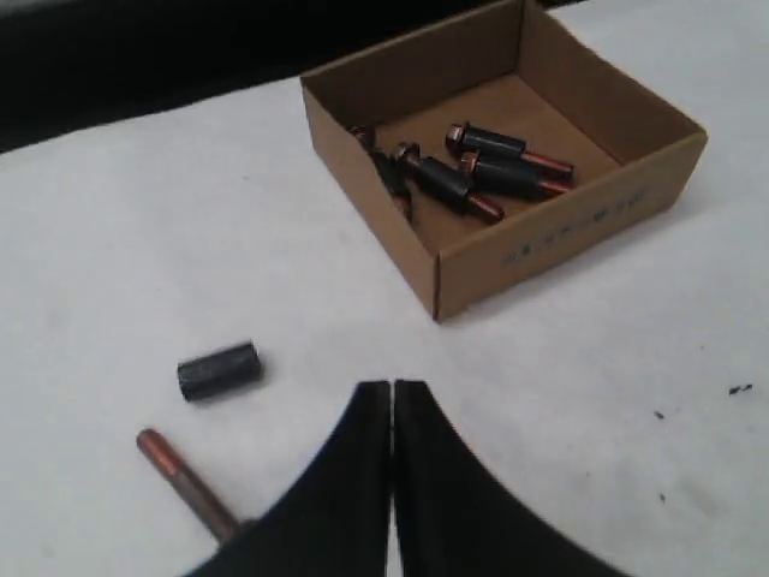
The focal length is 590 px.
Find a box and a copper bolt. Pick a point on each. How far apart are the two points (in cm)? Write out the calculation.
Box: pixel (498, 66), depth ≈ 38.6 cm
Copper bolt: pixel (188, 486), depth ≈ 23.3 cm
Offset in the image plane ≈ 26.1 cm
Depth offset = 38.6 - 23.3 = 15.3 cm
Distance = √(offset in the image plane² + depth offset²) = √(26.1² + 15.3²) = 30.3 cm
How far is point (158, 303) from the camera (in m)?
0.296
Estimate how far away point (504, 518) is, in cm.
7.1
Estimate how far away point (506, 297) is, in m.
0.290
